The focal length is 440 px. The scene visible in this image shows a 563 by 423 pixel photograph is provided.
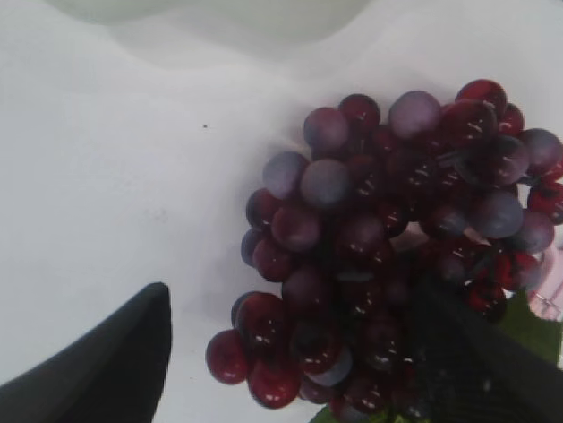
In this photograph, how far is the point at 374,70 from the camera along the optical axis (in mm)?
195

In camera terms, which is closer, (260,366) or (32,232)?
(260,366)

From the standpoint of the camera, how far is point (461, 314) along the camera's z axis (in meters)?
0.098

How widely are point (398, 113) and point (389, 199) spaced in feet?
0.104

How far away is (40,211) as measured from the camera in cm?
19.1

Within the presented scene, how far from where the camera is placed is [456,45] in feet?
0.647

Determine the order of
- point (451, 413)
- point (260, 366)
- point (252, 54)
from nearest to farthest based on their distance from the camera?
point (451, 413) → point (260, 366) → point (252, 54)

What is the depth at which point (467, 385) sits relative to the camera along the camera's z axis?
0.290 feet

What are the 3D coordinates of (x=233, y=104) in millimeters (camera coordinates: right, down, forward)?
(-21, -47, 192)

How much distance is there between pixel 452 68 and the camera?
19.9 centimetres

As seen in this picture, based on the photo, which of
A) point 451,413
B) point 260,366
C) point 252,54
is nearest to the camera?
point 451,413

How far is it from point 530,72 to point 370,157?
101mm

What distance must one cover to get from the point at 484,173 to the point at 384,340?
0.232 feet

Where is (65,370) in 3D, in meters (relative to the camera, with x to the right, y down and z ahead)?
(-0.037, 0.027, 0.078)

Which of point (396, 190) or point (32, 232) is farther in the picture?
point (32, 232)

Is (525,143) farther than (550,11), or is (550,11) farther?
(550,11)

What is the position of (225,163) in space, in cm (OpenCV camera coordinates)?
(-2.5, -2.1, 19.6)

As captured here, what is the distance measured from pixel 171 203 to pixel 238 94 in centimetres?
5.7

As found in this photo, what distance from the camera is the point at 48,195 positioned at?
7.49 inches

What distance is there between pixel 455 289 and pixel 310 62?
0.111 meters

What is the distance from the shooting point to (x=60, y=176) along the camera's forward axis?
0.189m

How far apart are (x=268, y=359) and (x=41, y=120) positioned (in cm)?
13.4

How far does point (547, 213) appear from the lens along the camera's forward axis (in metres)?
0.178
